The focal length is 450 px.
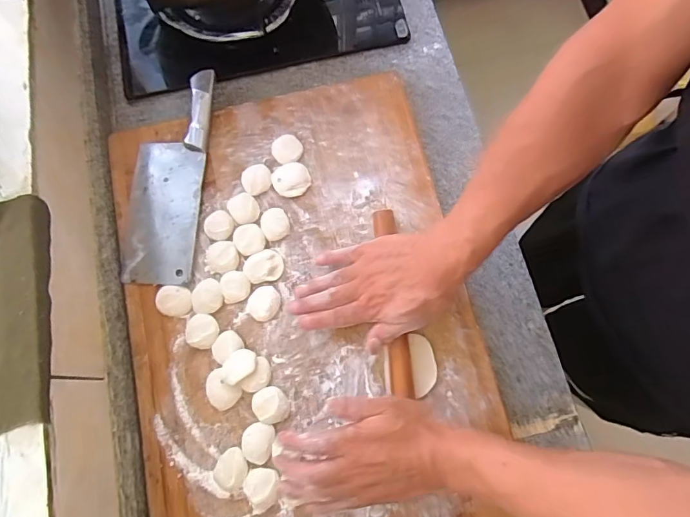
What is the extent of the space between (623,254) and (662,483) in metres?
0.23

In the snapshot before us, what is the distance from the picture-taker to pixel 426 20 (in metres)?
0.65

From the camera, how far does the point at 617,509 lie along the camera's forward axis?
11.59 inches

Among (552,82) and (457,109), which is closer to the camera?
(552,82)

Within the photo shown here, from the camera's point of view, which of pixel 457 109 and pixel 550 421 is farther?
pixel 457 109

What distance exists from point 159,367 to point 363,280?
25.2 centimetres

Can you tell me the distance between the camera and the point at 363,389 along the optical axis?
0.50 meters

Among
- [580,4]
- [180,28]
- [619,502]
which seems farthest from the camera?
[580,4]

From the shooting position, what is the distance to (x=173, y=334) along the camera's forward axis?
0.52 m

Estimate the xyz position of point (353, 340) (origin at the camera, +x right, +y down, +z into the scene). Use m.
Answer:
(0.010, 0.093, 0.511)

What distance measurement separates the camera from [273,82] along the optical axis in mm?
635

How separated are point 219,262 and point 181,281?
5.1 centimetres

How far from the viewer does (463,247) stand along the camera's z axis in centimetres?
43.5

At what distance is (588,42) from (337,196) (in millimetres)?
306

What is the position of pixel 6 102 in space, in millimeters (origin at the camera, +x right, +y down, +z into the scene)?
(-353, -162, 469)

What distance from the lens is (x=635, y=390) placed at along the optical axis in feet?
1.69

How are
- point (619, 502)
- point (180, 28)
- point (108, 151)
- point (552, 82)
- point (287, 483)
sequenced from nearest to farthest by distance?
point (619, 502)
point (552, 82)
point (287, 483)
point (108, 151)
point (180, 28)

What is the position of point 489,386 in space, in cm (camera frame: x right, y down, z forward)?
(15.9, 14.1, 49.4)

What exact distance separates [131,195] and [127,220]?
0.03 m

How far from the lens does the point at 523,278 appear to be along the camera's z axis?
54.8cm

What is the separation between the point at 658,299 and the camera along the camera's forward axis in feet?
1.36

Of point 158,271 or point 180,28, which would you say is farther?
point 180,28

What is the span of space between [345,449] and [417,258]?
0.20 m
